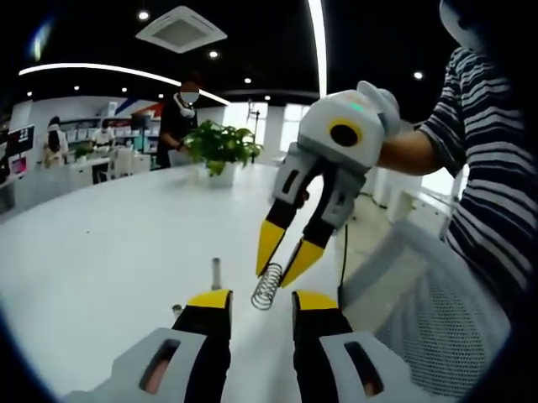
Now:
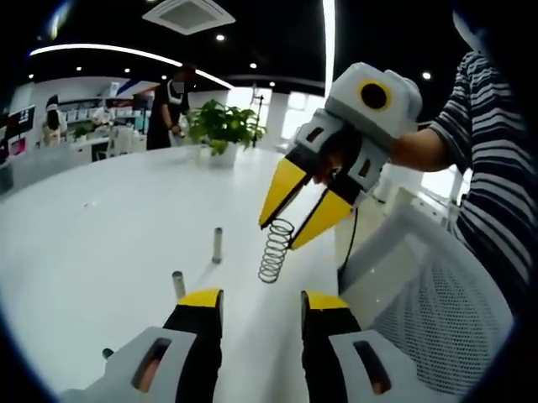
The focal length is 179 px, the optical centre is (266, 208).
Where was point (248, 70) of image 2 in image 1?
[243, 86]
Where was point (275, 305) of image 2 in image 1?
[274, 326]
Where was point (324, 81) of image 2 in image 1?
[318, 91]
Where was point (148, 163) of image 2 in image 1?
[148, 185]
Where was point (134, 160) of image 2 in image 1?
[134, 182]
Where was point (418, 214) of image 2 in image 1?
[414, 228]
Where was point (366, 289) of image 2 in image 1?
[365, 305]
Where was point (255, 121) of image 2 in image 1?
[252, 138]
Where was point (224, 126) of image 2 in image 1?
[221, 147]
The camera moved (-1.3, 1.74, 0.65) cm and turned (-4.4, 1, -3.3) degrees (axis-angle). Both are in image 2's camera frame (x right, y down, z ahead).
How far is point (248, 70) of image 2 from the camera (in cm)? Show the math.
Same point in image 1: (243, 86)
Lens distortion: too large to triangulate
Estimated depth ~ 371.1 cm
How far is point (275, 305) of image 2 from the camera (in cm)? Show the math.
Same point in image 1: (274, 326)
Lens distortion: too large to triangulate
Estimated depth ~ 20.4 cm
